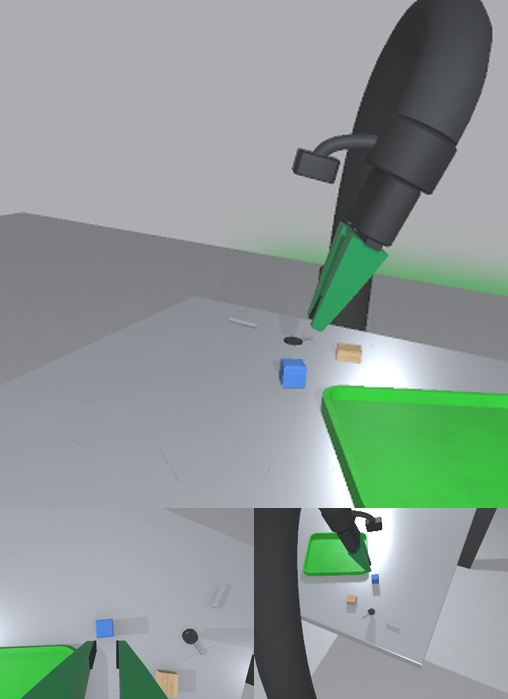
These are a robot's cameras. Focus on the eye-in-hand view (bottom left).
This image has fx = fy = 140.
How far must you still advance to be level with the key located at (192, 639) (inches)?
2.3 inches

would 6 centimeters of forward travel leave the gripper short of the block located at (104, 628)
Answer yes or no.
no

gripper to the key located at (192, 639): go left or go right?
right

